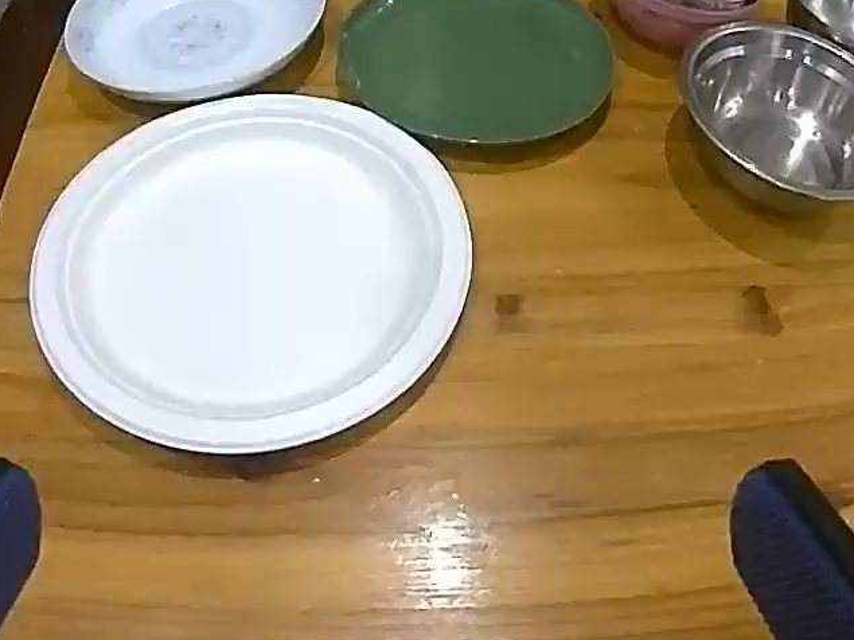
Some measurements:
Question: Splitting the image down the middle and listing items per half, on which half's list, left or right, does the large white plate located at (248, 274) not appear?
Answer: Right.

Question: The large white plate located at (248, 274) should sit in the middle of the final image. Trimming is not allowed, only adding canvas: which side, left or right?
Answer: Left.

